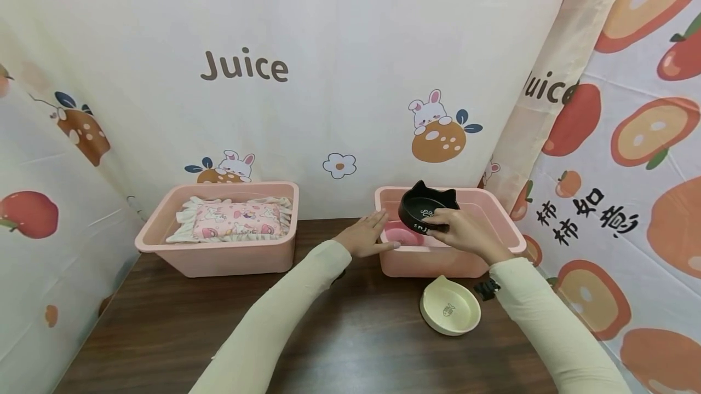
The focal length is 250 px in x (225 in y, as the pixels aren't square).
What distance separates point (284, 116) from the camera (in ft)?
1.838

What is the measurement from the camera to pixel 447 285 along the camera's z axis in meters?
0.613

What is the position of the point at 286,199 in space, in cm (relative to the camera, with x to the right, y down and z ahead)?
(-17.9, 0.6, 70.7)

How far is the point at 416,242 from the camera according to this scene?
2.413 feet

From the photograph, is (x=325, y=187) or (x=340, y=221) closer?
(x=325, y=187)

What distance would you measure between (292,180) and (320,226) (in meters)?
0.195

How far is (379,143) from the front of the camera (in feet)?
2.022

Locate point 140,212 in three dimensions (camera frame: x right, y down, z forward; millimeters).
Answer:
(-604, 49, 731)

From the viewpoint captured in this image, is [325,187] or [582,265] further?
[325,187]

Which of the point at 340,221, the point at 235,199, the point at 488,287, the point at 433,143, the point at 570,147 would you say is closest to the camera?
the point at 488,287

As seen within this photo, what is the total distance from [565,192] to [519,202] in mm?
131

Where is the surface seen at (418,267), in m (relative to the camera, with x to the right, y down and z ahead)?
(0.166, 0.189, 0.616)

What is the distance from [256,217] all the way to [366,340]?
387 mm

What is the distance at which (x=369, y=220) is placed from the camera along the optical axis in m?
0.580

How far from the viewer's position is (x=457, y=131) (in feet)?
2.025

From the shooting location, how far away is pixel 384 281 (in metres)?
0.655

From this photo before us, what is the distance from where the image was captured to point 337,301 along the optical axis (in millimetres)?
601

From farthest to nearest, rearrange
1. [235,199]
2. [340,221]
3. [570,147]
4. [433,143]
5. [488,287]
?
[340,221], [235,199], [433,143], [570,147], [488,287]

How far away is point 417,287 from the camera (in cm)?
64.9

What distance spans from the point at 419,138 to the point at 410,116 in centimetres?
7.0

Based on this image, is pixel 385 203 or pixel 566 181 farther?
pixel 385 203

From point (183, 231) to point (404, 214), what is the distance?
47.9cm

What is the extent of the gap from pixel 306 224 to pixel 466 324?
19.87 inches
